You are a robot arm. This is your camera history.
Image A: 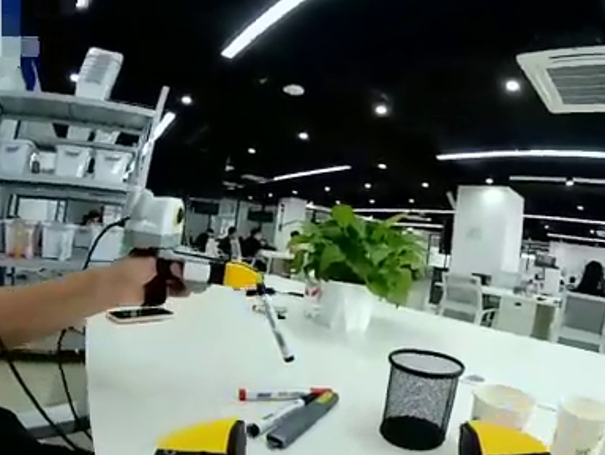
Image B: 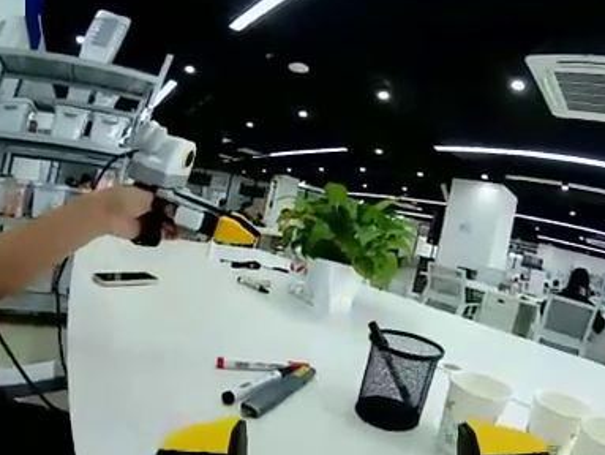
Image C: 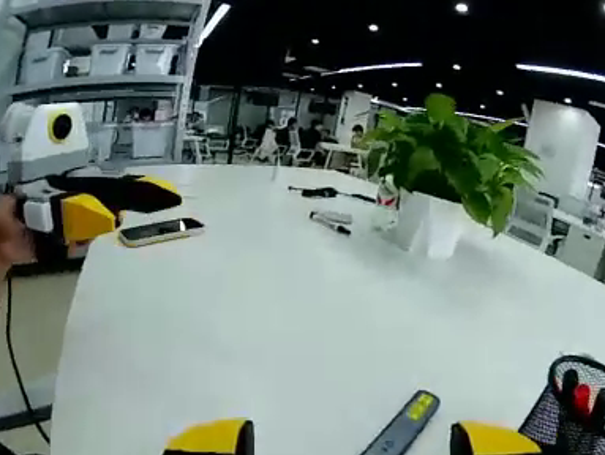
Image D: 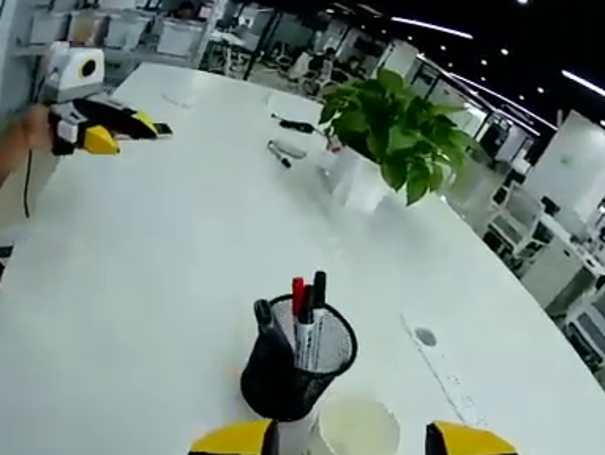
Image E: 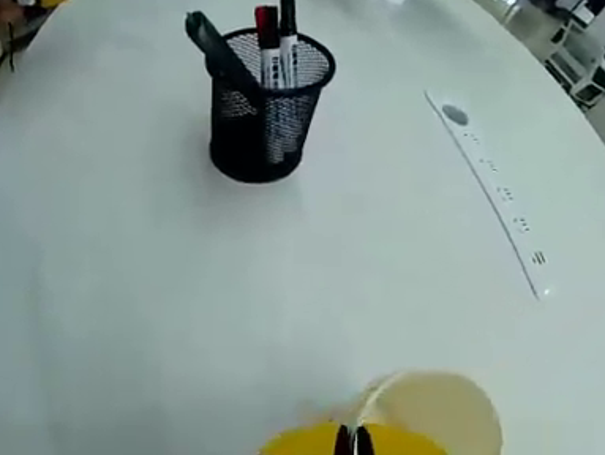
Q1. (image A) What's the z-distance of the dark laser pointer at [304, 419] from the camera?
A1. 335mm

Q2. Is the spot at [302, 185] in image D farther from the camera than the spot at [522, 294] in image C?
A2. yes

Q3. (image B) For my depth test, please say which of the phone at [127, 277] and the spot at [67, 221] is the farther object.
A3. the phone at [127, 277]

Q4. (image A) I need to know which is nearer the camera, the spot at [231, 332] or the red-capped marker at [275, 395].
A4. the red-capped marker at [275, 395]

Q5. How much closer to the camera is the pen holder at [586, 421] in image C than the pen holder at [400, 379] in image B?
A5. 203mm

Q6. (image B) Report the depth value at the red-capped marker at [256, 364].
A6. 435mm

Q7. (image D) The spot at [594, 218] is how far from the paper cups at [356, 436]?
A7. 6211mm

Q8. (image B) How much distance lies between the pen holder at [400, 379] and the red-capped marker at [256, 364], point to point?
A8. 209mm

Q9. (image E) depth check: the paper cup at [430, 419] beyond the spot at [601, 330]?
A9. no

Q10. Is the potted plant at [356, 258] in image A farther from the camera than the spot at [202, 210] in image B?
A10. yes

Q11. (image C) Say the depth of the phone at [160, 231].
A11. 576mm

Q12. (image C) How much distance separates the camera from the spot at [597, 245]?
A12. 2045mm

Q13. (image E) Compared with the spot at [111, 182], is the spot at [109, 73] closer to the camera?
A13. no

